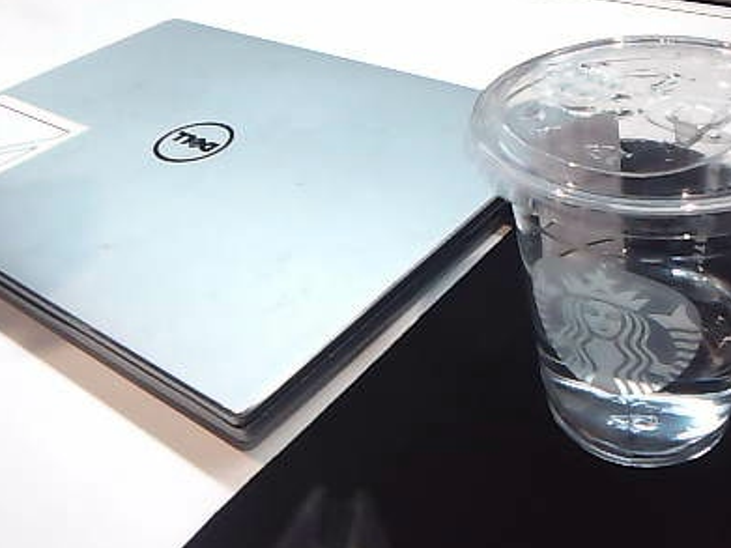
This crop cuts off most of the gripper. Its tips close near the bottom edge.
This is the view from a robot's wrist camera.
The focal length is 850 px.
If the gripper were to line up with the laptop lid, would it shift left or right?
left

Measured only along the gripper's pointing direction, how far away from the fingertips is the laptop lid (metres)? Round it. Digits only.
0.26

Sighting down the gripper, is the cup at (655, 161) within 0.04 metres of that line?
no

How far apart are the fingertips and the round logo at (193, 141) (metres)? Round it. Digits only.
0.36

Give me the depth of the cup at (655, 161). Use metres. Round it. Digits only.
0.21

